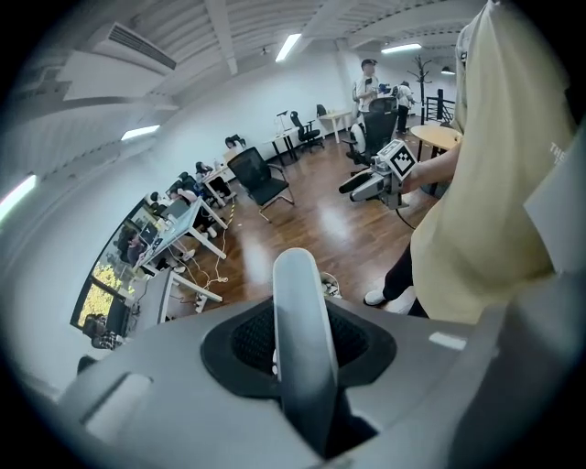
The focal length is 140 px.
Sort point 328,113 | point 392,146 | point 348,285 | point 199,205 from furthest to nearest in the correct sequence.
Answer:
point 328,113 → point 199,205 → point 348,285 → point 392,146

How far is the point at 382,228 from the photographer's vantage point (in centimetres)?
133.5

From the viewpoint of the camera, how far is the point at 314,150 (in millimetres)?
3316

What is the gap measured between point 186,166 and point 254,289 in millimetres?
3979

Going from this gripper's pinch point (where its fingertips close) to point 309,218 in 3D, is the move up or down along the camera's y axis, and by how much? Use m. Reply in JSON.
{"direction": "up", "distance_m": 0.215}

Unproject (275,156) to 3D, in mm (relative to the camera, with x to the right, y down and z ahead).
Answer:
(-570, -2215, 3784)

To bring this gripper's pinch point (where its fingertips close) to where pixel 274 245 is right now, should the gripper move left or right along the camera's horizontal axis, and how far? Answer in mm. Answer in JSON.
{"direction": "left", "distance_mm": 260}

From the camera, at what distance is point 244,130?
3.087 metres

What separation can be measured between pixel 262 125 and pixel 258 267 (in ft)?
12.016

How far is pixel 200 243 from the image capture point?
2.357m

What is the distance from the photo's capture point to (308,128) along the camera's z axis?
3.185 meters

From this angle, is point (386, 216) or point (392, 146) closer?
point (392, 146)

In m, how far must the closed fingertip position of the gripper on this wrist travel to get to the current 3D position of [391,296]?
1.056

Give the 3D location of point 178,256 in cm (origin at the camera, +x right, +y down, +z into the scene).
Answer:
(-206.6, 46.7, 200.8)

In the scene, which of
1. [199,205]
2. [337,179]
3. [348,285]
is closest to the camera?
[348,285]

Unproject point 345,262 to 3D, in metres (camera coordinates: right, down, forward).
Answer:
(0.490, 0.304, 1.257)

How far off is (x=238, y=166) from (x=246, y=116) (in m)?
2.463

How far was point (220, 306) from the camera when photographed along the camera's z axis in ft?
4.504

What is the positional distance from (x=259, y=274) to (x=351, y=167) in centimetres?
231.2

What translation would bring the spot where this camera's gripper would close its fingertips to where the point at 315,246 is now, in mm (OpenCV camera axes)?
(222, 123, 1377)

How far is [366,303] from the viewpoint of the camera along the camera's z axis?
958 millimetres

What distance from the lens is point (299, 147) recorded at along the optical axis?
3.786 m

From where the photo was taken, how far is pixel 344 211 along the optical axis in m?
1.665

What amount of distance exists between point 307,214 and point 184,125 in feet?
12.991

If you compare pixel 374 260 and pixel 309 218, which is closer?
pixel 374 260

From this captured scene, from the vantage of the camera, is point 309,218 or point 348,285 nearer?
point 348,285

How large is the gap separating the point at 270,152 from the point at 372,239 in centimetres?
367.3
